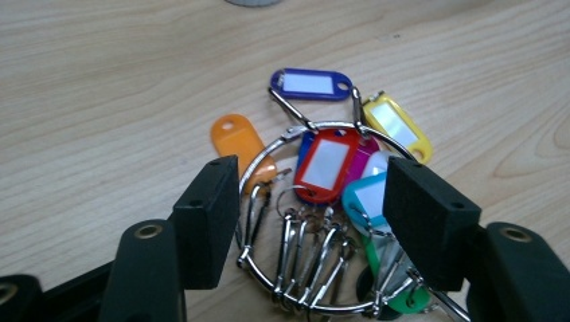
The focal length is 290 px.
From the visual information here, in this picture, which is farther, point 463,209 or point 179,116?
point 179,116

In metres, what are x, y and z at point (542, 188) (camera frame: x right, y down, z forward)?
(0.133, 0.014, 0.150)

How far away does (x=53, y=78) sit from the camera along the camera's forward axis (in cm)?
16.3

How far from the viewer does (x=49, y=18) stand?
186mm

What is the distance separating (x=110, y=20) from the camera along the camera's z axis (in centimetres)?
18.8

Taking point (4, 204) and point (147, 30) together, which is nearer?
point (4, 204)

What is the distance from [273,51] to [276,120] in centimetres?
5.2

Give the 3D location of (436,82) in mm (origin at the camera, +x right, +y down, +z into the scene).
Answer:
(93, -49, 179)

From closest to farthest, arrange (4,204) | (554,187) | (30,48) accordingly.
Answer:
(4,204) → (554,187) → (30,48)

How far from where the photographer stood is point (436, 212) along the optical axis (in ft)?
0.234

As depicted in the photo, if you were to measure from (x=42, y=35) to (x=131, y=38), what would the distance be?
5.3cm

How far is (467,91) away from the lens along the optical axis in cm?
17.7

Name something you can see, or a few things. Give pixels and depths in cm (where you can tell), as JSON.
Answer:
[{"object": "little clips", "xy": [303, 247], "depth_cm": 12.9}, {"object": "orange tag", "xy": [237, 141], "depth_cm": 14.9}, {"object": "metal ring", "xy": [254, 165]}, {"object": "red tag", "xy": [327, 164], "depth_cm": 14.0}]

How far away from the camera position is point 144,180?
139 millimetres

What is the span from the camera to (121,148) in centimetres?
14.6

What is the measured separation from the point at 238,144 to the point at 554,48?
225mm

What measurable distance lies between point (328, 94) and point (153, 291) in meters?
0.137

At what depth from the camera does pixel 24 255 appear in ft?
0.398
